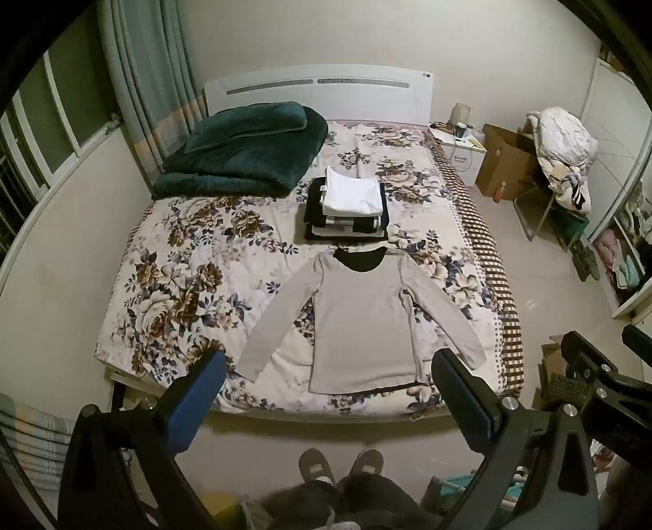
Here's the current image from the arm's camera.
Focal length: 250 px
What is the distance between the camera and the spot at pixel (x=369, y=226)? The spot at pixel (x=369, y=226) sits about 84.4 cm away.
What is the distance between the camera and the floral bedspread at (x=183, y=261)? The floral bedspread at (x=183, y=261) sits about 87.9 cm away.
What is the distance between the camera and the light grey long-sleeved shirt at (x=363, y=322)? The light grey long-sleeved shirt at (x=363, y=322) sits about 73.9 cm away.
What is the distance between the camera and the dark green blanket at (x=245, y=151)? The dark green blanket at (x=245, y=151) sits about 105.2 cm away.
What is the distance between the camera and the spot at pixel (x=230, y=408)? The spot at pixel (x=230, y=408) sits about 65.2 cm away.
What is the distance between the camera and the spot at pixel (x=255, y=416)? The spot at pixel (x=255, y=416) sits about 69.3 cm away.
